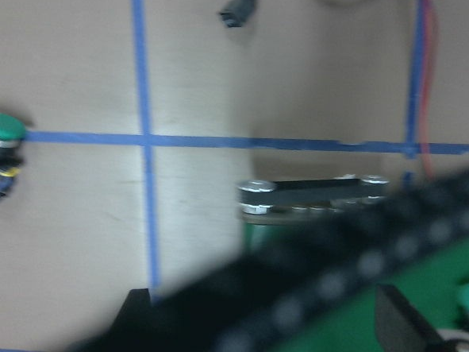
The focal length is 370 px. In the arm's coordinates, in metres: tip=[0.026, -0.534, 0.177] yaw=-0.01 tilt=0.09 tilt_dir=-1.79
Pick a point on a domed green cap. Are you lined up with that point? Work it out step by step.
Domed green cap: at (0, 125)
Going straight down, the gripper lands at: (251, 206)
Error right in the image ≈ -0.214 m
Error up in the image ≈ 0.062 m
Image right, in the arm's axes = (cos(yaw), sin(yaw)) = (cos(-0.01), sin(-0.01)) = (1.000, -0.010)
Image up, in the arm's axes = (-sin(yaw), cos(yaw)) = (0.010, 1.000)
Move = error right × image right + error up × image up = -0.214 × (1.000, -0.010) + 0.062 × (0.010, 1.000) = (-0.213, 0.064) m
Target = tip + move = (0.026, -0.534) + (-0.213, 0.064) = (-0.187, -0.470) m
Distance to move = √((-0.213)² + 0.064²) = 0.222 m
Lined up (within 0.02 m)? 0.222 ≥ 0.02, so no
